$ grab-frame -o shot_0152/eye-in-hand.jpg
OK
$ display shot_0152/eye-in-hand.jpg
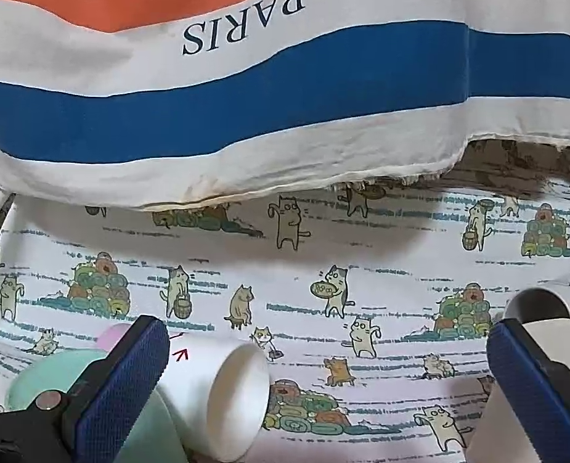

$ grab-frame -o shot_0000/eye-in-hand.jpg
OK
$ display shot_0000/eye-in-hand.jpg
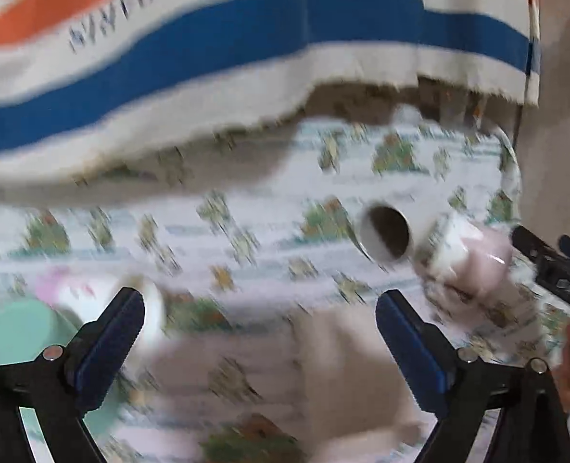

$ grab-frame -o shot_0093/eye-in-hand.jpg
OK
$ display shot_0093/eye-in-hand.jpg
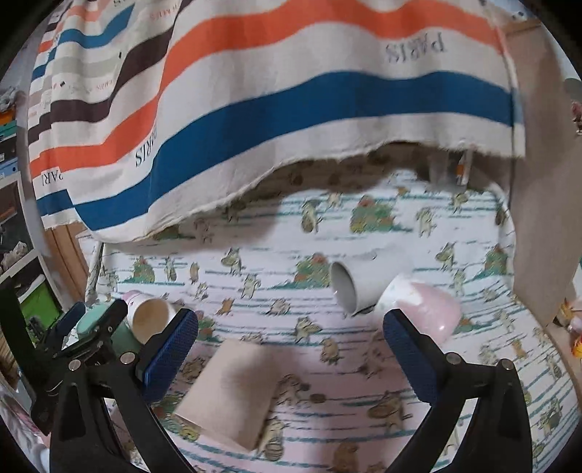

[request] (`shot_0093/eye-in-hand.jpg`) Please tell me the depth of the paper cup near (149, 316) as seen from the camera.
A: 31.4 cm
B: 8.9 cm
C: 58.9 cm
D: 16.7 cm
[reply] A: 31.4 cm
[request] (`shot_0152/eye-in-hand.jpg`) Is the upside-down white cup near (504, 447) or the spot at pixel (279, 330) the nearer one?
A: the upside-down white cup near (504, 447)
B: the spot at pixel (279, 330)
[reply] A: the upside-down white cup near (504, 447)
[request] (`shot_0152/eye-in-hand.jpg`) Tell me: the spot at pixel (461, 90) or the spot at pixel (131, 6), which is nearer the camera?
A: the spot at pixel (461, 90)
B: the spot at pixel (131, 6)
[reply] A: the spot at pixel (461, 90)
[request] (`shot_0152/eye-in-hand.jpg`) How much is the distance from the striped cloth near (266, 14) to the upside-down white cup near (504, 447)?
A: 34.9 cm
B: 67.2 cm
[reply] A: 34.9 cm
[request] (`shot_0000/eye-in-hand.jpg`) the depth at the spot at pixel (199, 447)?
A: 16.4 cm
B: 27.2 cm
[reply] A: 16.4 cm
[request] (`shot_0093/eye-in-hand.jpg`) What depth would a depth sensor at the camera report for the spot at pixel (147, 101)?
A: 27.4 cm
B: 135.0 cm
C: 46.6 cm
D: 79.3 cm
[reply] A: 27.4 cm
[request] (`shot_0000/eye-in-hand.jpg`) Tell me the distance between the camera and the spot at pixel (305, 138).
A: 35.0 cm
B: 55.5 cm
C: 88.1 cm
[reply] A: 35.0 cm
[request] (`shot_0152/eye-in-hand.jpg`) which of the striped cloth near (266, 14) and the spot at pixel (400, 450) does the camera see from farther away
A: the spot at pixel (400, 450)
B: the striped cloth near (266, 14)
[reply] B: the striped cloth near (266, 14)
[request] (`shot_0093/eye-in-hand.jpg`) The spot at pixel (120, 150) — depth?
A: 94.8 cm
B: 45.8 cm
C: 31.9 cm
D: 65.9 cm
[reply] C: 31.9 cm
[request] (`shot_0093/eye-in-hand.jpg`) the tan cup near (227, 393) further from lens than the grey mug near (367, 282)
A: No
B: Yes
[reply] A: No
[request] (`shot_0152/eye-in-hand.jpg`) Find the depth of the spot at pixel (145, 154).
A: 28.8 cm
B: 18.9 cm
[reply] A: 28.8 cm
